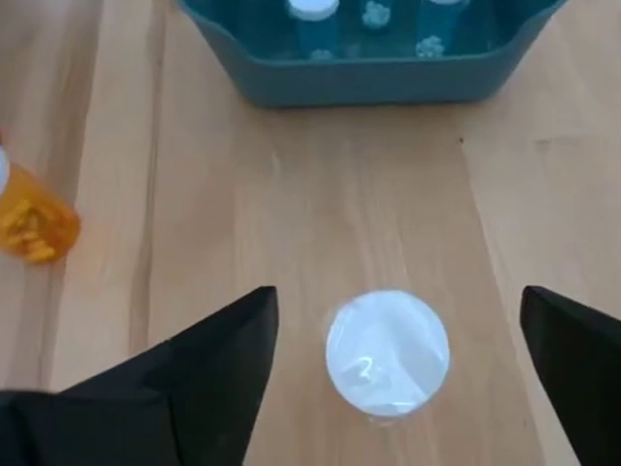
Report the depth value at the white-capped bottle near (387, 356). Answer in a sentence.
The white-capped bottle near (387, 356) has a depth from the camera of 15.3cm.
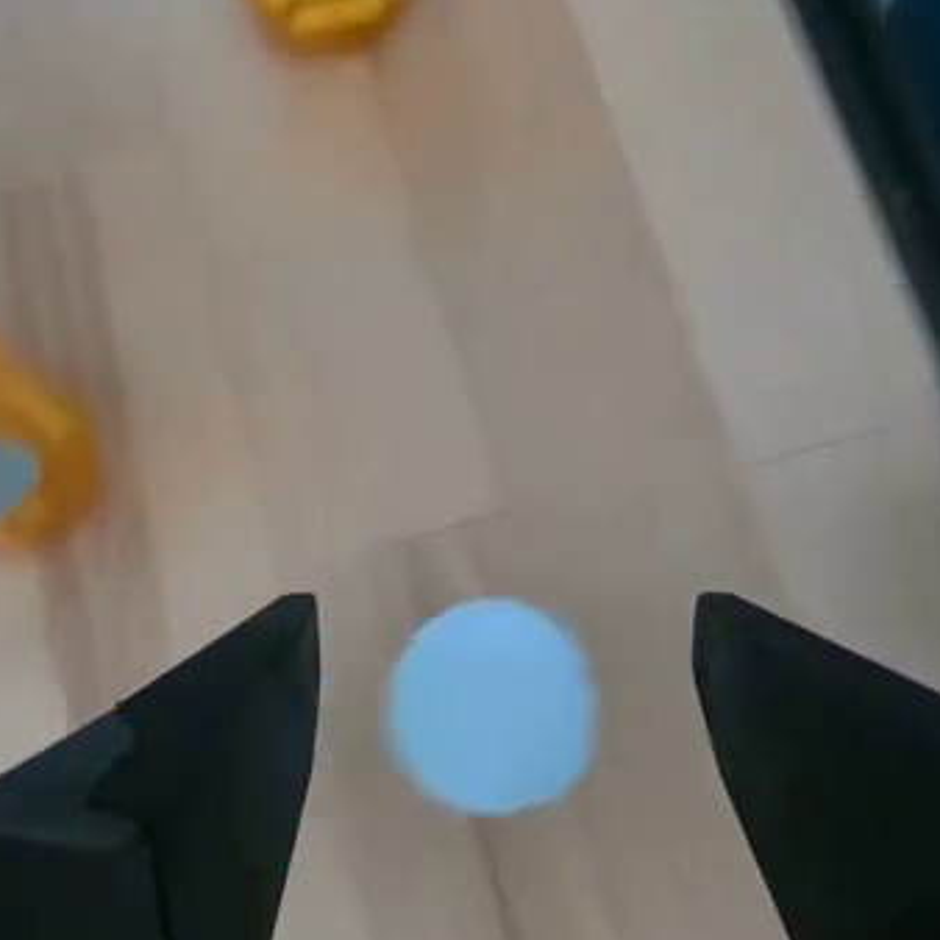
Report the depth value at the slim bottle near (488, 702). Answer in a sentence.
The slim bottle near (488, 702) has a depth from the camera of 11.2cm.
